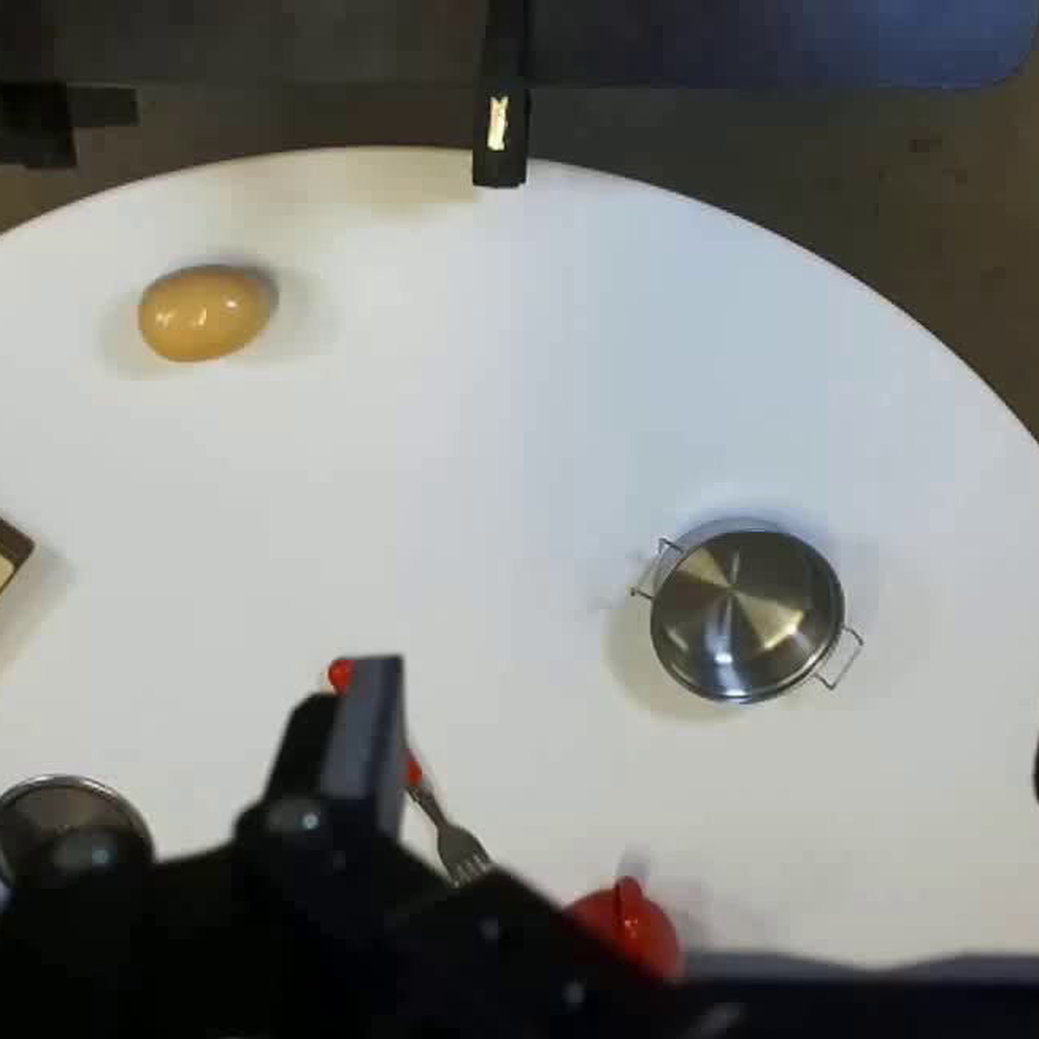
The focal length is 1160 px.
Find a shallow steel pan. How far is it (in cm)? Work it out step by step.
Location: (747, 614)
Edge pixels: (652, 641), (838, 579)
Size in the image = √((838 - 652)² + (641 - 579)²) = 196 px
Real size ≈ 10.0 cm
Distance from the camera = focal length · real size / size in the image = 1160 · 10.0 / 196 = 59.2 cm
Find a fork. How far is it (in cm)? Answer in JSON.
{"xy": [454, 841], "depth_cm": 69.1}
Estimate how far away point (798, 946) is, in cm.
72.6
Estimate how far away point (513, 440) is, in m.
0.602
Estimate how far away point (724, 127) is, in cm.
125.1
